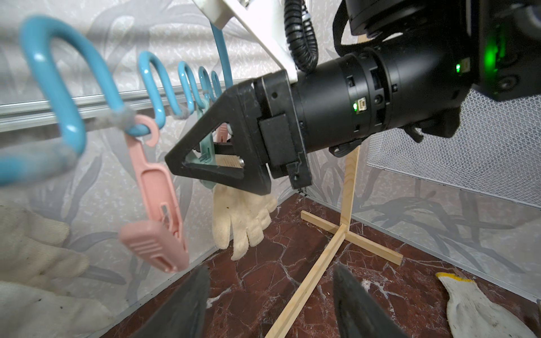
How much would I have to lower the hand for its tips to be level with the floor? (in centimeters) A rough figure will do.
32 cm
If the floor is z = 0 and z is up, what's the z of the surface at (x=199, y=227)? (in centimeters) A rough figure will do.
6 cm
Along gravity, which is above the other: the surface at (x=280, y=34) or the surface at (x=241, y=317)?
the surface at (x=280, y=34)
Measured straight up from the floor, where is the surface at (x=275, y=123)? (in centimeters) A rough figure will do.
38 cm
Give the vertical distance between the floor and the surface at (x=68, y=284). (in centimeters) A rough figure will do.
11 cm
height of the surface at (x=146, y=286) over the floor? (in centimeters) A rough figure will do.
0 cm
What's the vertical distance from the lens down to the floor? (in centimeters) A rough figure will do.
41 cm
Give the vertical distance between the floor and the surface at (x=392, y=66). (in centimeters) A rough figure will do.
40 cm
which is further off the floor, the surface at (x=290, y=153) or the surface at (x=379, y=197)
the surface at (x=290, y=153)
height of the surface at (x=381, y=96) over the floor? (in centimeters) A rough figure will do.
39 cm
